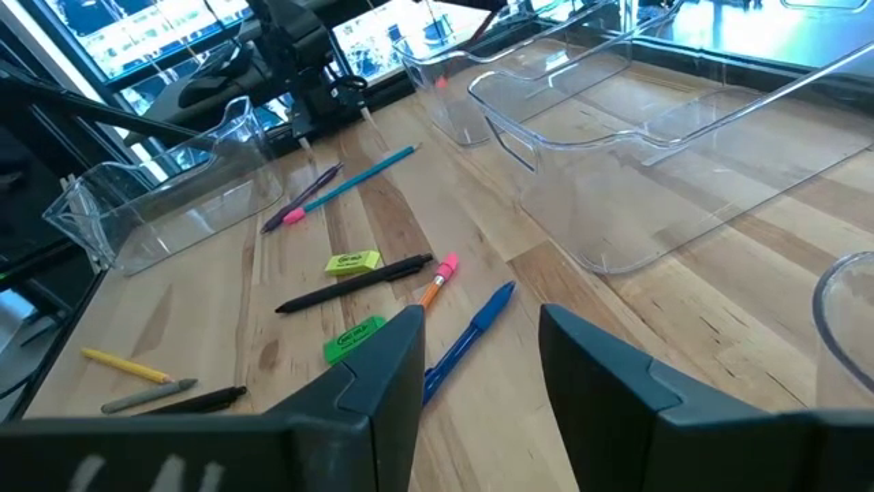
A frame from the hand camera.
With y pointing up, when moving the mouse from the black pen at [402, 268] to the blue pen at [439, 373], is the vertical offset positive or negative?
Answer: Negative
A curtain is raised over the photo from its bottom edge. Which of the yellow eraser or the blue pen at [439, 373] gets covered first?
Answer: The blue pen
